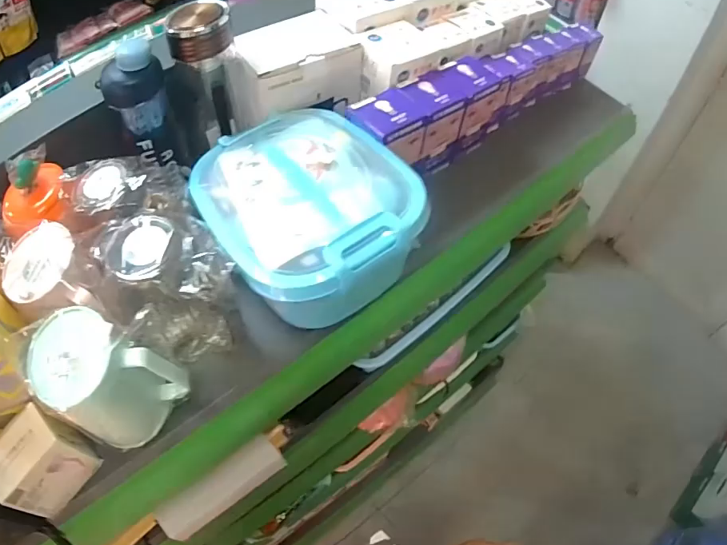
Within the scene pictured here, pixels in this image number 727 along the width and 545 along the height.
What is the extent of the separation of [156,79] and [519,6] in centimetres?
45.7

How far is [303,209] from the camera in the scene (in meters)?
0.386

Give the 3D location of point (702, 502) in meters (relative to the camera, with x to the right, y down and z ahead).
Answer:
(1.007, 0.742, 1.127)

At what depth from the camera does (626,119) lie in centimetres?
60.4

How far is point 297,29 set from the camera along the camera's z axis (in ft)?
1.541

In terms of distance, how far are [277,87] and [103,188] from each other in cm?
19.1

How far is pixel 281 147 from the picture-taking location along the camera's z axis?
16.97 inches

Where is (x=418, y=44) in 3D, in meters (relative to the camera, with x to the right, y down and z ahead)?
(0.053, -0.241, 0.479)

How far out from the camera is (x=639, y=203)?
1.573 meters

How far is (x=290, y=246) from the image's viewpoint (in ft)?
1.192

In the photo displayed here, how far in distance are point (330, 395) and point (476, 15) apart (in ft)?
1.654

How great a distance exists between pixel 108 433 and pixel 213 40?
349 mm

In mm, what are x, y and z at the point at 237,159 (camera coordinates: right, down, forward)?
(-116, -100, 426)

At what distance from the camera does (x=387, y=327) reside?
49.0 cm

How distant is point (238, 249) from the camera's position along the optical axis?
1.209ft

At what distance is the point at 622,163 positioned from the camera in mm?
1502

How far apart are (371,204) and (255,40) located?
227 mm
